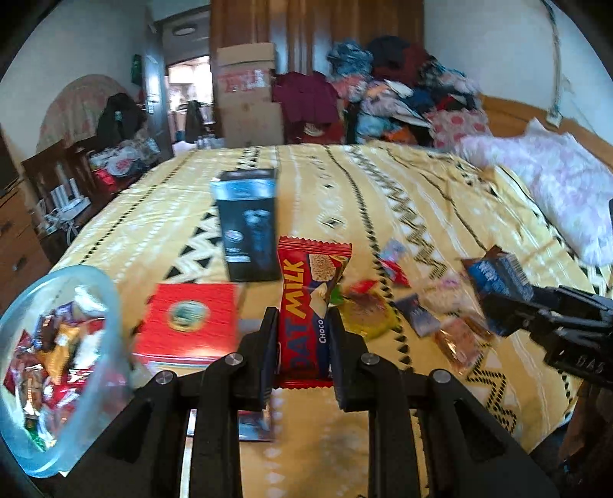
> Need depth of the spot at column 164, row 160 from the camera. Answer in a sentence.
The distance between the camera and the spot at column 164, row 160 comes out to 188.6 centimeters.
> Which one is more distant from the lens: the black box seen at column 249, row 226 or the bed seen at column 441, row 215? Answer in a sentence.
Comparing the bed seen at column 441, row 215 and the black box seen at column 249, row 226, the more distant object is the bed.
> What's the length of the vector from the bed seen at column 441, row 215 to the red bar seen at column 307, row 307? Answer in a sentence.
The distance from the bed seen at column 441, row 215 to the red bar seen at column 307, row 307 is 66.1 centimeters.
> How far away does the red bar seen at column 307, row 307 sit from the point where this was shot? Answer in a sentence.
In camera coordinates, the red bar seen at column 307, row 307 has a depth of 11.1 centimeters.
> Depth estimate for the tub seen at column 111, row 307, please. Answer in a sentence.
Looking through the camera, the tub seen at column 111, row 307 is about 21.7 centimeters away.
> Tell me the distance from the viewpoint to the spot at column 359, row 295. Answer in a sentence.
The spot at column 359, row 295 has a depth from the camera of 37.3 centimeters.
> How far apart, point to point, are the black box seen at column 249, row 226 and the tub seen at column 111, row 307? Answer in a sentence.
The actual distance between the black box seen at column 249, row 226 and the tub seen at column 111, row 307 is close to 23.9 centimeters.
